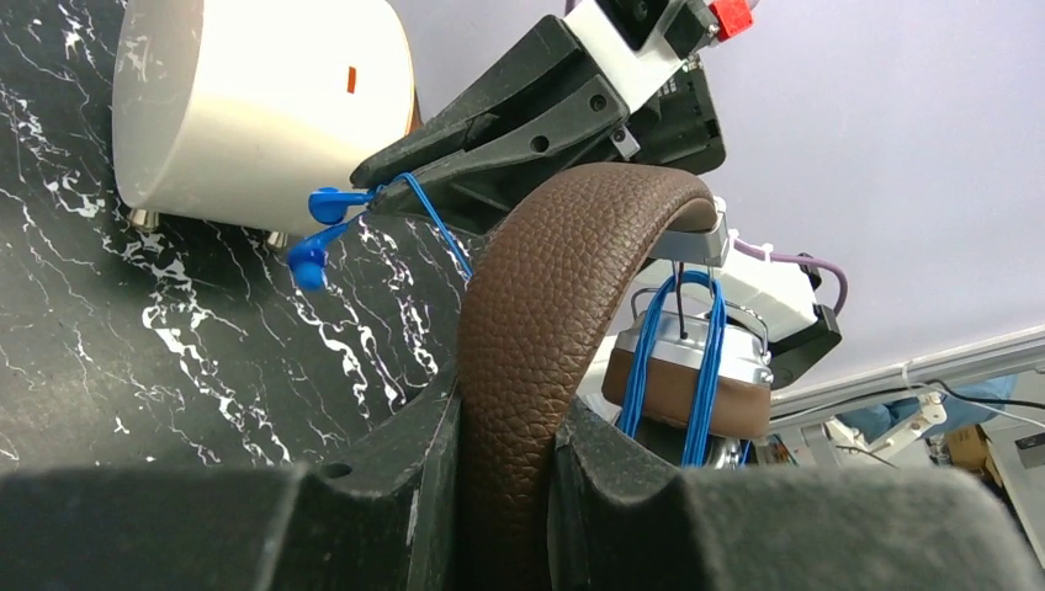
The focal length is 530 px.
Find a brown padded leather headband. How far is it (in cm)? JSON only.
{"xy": [571, 243], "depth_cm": 10.9}
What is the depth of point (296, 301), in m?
0.582
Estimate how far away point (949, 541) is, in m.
0.031
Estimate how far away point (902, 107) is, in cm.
61.9
